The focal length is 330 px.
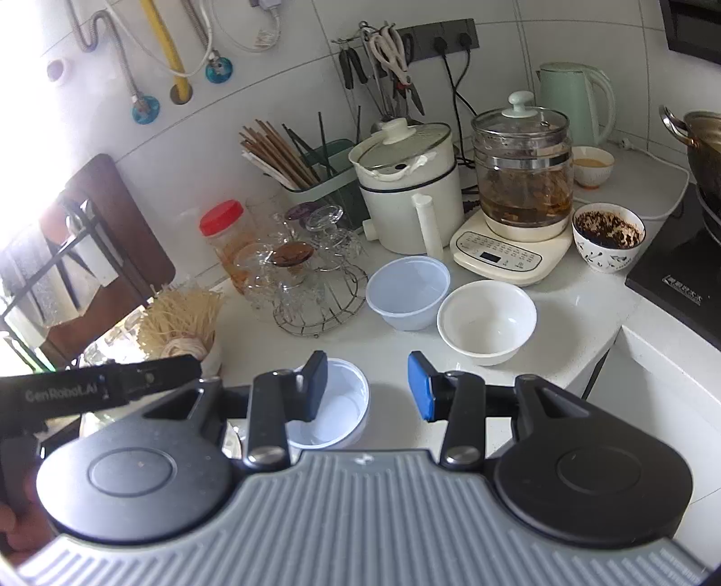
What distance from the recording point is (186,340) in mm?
416

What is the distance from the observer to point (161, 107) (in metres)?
0.480

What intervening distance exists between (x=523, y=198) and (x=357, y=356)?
1.047 ft

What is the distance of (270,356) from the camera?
491 mm

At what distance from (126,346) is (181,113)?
1.580ft

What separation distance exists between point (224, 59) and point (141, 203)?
12.60 inches

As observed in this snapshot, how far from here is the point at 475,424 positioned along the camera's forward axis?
0.216 feet

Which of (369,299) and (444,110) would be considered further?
(444,110)

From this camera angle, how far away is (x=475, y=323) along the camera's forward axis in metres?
0.423

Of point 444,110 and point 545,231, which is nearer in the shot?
point 545,231

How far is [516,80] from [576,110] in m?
0.319

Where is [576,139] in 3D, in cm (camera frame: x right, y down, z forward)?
(48.7, -31.4, 60.5)

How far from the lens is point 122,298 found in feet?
1.686

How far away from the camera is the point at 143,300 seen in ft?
1.583

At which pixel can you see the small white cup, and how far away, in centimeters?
[608,252], 35.7 centimeters

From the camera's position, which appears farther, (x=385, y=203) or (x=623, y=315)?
(x=385, y=203)

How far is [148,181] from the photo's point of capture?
529 mm

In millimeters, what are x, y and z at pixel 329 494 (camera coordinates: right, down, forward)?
(-6, 36, 46)
